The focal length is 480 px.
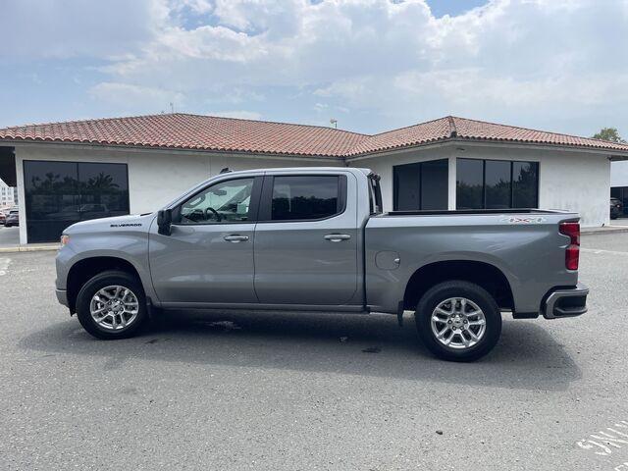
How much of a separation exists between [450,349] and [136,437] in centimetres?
291

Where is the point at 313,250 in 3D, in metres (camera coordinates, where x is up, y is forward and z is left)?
(-0.16, 4.96, 0.01)

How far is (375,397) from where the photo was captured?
390cm

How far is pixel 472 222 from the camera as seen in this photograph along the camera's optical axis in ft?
15.3

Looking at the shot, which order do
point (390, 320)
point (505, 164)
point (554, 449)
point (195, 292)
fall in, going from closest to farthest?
1. point (554, 449)
2. point (195, 292)
3. point (390, 320)
4. point (505, 164)

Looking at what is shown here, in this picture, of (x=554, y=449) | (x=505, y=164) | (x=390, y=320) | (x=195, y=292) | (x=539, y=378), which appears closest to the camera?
(x=554, y=449)

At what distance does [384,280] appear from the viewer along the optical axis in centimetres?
485

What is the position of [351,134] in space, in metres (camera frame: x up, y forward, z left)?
(5.64, 26.95, -2.12)

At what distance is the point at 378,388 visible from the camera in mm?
4105

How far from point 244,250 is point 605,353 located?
3.87 m

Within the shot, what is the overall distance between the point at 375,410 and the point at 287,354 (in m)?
1.51

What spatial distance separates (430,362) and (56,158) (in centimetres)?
1557

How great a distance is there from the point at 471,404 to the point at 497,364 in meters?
1.04

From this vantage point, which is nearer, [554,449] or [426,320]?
[554,449]

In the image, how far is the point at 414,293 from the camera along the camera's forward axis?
512cm

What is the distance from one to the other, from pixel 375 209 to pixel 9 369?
4044 millimetres

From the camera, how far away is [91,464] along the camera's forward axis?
2.93 meters

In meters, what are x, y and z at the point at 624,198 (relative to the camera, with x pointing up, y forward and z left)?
(2.68, 35.00, -22.60)

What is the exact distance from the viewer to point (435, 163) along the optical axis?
17.8 m

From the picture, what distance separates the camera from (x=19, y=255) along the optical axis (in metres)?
14.2

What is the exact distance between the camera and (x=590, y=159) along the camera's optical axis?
20.2 meters

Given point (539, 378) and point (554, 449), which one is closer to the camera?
point (554, 449)

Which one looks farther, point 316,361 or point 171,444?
point 316,361
